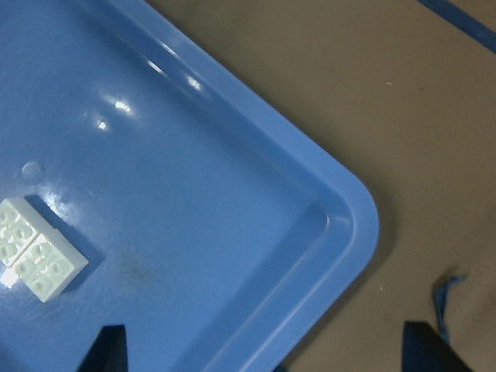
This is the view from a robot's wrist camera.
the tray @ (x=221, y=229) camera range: 12.5 inches
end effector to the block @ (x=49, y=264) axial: 6.0 inches
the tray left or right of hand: left
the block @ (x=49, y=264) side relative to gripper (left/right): left
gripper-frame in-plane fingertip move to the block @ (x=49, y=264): 5.4 inches to the left, 1.0 inches down
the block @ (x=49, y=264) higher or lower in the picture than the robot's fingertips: higher
